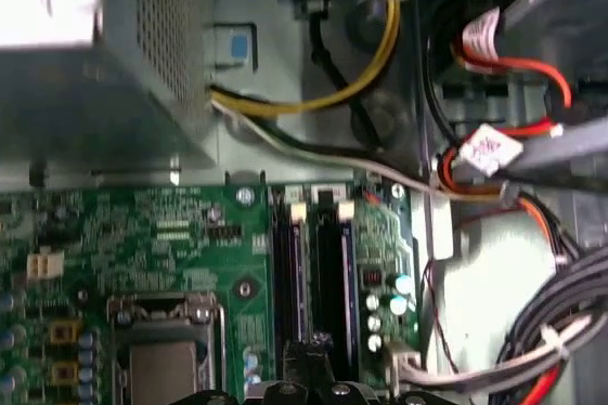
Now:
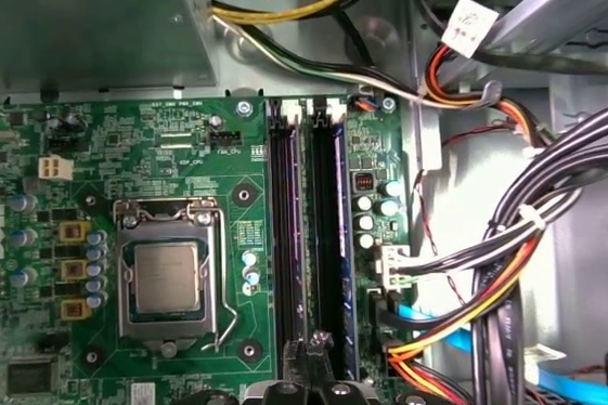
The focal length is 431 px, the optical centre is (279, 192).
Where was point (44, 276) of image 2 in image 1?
[34, 377]
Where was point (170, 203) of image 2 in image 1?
[167, 300]
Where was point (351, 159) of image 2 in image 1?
[358, 250]
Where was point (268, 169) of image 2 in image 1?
[270, 262]
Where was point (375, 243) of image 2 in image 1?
[384, 342]
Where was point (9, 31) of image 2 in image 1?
out of view
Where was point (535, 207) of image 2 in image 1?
[558, 330]
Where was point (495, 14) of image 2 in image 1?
[519, 145]
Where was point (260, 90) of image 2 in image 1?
[262, 172]
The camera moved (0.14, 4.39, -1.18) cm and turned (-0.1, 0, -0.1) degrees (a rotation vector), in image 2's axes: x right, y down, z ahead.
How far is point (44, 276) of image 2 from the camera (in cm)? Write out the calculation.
Same point in image 1: (34, 377)
Lens distortion: small
With the camera's turn undone = (34, 377) rotated by (0.1, 0, 0.1) degrees = (34, 376)
Shift in y = 376 - 276 = 100 px
Pixels from centre = 376 - 192 = 184 px
Depth = (focal length * move down - pixels from centre * move ahead) / shift = (431 * 4.39 - 184 * (-1.18)) / 100 = (1892.09 - (-217.12)) / 100 = 2109.21 / 100 = 21.1 cm
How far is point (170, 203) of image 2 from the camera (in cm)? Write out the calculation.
Same point in image 1: (167, 300)
Lens distortion: small
With the camera's turn undone = (167, 300) rotated by (0.1, 0, 0.1) degrees = (167, 299)
Shift in y = 299 - 203 = 96 px
Pixels from centre = 299 - 192 = 107 px
Depth = (focal length * move down - pixels from centre * move ahead) / shift = (431 * 4.39 - 107 * (-1.18)) / 96 = (1892.09 - (-126.26)) / 96 = 2018.35 / 96 = 21.0 cm
